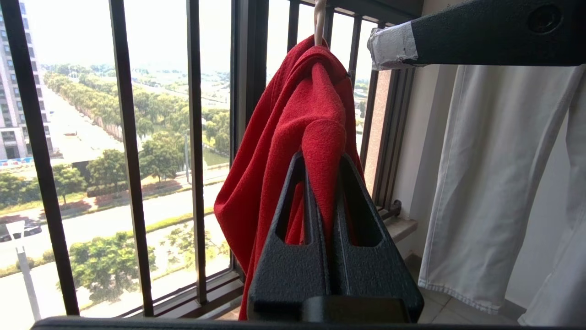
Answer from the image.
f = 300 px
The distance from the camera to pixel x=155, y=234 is 683 millimetres.
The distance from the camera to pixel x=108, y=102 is 578 millimetres.
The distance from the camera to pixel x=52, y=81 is 514 millimetres.
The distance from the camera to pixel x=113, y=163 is 600 millimetres.
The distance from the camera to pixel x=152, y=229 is 673 millimetres.
